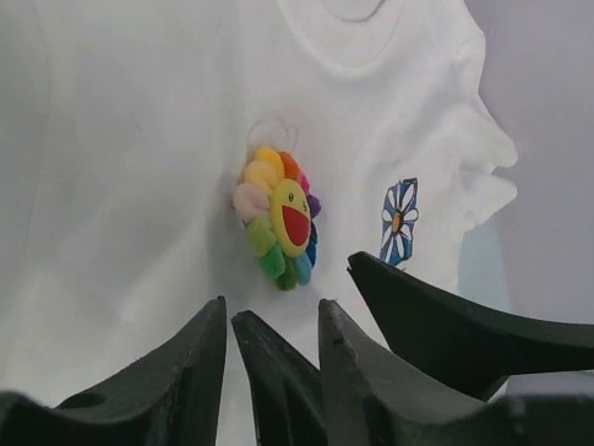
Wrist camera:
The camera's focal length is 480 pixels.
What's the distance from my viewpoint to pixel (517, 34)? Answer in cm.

48.9 cm

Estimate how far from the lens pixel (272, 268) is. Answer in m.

0.226 m

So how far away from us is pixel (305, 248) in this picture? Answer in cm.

25.3 cm

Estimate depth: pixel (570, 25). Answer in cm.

46.0 cm

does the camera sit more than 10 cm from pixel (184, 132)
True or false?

true

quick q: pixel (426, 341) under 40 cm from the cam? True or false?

true

